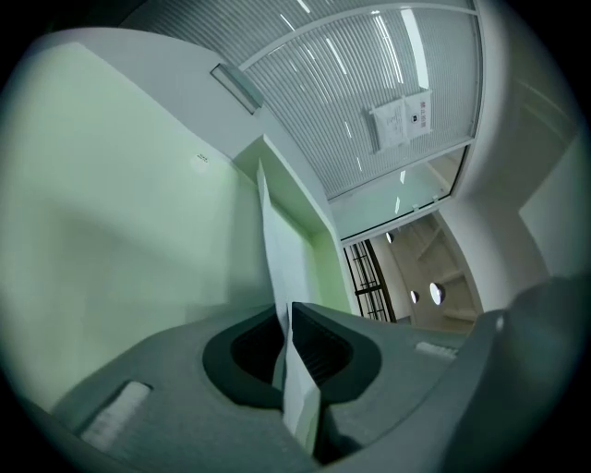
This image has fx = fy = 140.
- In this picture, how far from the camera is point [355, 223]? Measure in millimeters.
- Roughly 1619 mm.
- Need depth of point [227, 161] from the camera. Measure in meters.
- Roughly 0.158 m.
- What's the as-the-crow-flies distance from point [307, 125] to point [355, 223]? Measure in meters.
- I'd say 1.268 m.
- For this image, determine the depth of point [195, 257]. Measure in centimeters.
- It's 9.1 cm away.
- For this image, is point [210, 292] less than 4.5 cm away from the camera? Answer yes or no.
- No.
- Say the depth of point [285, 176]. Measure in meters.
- Close to 0.171 m.
